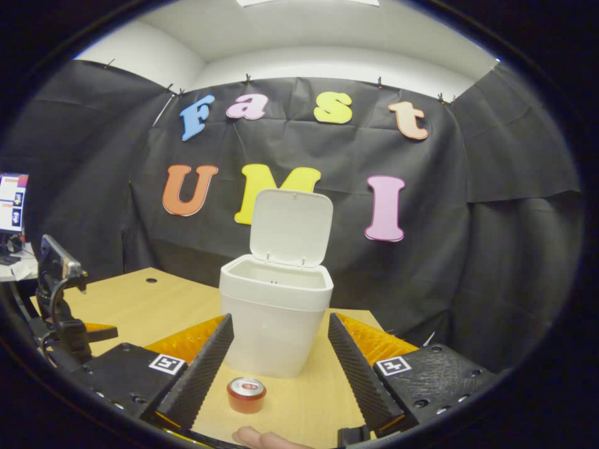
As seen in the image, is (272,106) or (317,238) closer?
(317,238)

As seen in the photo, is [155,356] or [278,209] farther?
[278,209]

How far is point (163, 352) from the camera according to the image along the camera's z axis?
67 millimetres

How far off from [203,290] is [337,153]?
36.16 inches

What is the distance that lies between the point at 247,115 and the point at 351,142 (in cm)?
55.8

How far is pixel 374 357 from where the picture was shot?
0.254ft

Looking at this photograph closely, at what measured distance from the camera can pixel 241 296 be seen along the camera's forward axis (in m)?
0.31

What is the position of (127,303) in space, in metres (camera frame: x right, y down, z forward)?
(-0.611, 0.319, 0.455)

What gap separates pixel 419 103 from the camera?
2.424 ft

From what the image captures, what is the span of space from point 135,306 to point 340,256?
32.86 inches

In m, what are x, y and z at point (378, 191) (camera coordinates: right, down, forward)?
(0.335, -0.158, 0.783)

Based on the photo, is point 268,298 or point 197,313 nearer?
point 268,298

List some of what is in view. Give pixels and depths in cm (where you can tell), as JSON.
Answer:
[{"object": "bin", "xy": [275, 315], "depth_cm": 31.1}, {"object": "can", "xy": [246, 394]}]

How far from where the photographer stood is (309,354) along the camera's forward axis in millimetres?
462

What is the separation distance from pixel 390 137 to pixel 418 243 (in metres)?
0.56

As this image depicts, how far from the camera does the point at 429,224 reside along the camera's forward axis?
2.432ft

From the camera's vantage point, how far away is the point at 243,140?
0.89 meters

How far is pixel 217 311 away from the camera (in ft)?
2.03
